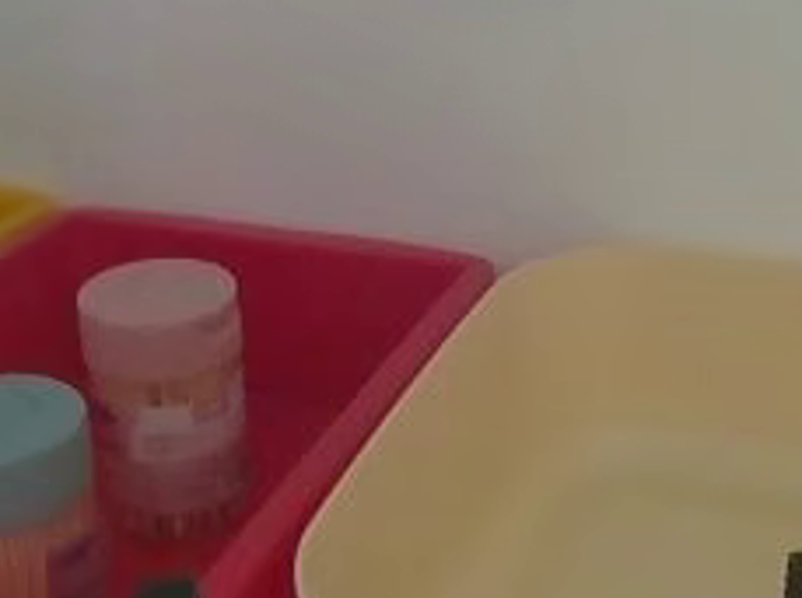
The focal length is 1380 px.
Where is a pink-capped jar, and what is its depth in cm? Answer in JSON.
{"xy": [155, 316], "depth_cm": 40.9}
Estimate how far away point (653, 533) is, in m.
0.440
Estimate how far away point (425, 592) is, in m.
0.391
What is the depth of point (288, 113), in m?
0.500
